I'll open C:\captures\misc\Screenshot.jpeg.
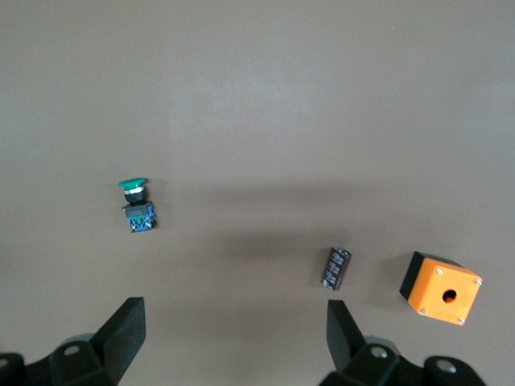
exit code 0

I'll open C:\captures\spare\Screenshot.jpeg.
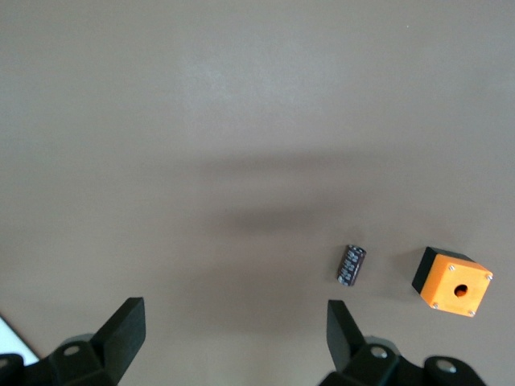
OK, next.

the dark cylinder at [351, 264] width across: 3.2 cm.
